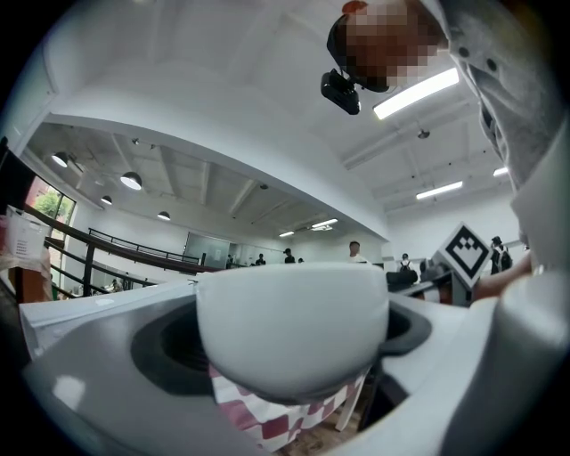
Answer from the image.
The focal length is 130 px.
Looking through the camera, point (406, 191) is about 3.22 metres away.
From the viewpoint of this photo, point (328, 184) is 2.37 metres away.
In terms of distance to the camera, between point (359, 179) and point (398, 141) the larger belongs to point (359, 179).
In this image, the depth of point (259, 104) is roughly 1.80 metres.
